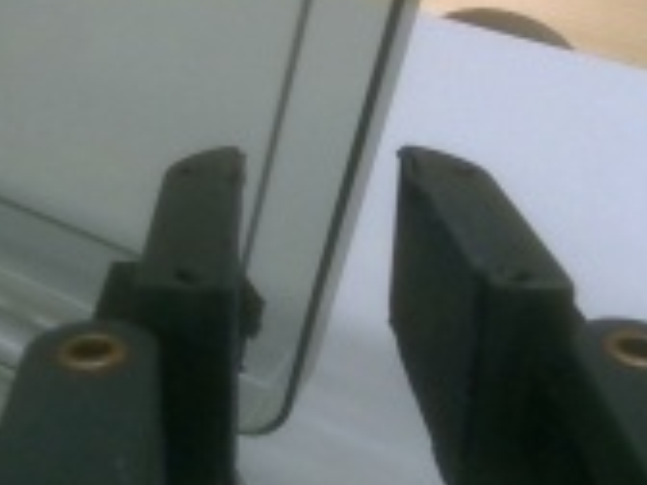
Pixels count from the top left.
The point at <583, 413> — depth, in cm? It's about 7.1 centimetres away.
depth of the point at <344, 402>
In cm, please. Roughly 16.5 centimetres from the viewpoint.
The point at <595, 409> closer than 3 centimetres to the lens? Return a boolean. false
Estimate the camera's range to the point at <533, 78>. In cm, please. About 22.3 centimetres.
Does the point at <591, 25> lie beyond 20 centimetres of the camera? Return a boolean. true
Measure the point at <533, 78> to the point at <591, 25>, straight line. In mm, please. I get 63 millimetres.
